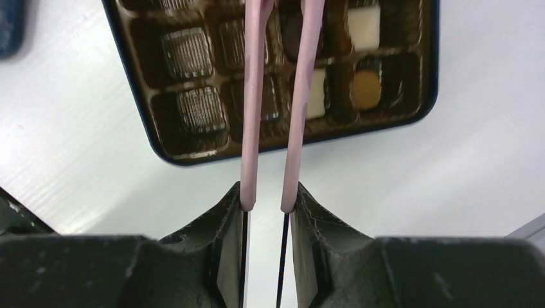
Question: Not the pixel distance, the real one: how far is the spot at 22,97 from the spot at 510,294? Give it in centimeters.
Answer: It's about 28.4 cm.

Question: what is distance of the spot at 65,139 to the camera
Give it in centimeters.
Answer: Somewhere near 22.0 cm.

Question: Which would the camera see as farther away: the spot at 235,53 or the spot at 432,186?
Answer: My answer is the spot at 432,186.

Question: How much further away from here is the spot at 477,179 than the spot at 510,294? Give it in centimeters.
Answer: The spot at 477,179 is farther by 23.6 cm.

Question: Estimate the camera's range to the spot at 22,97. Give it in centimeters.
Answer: 20.7 cm, roughly.

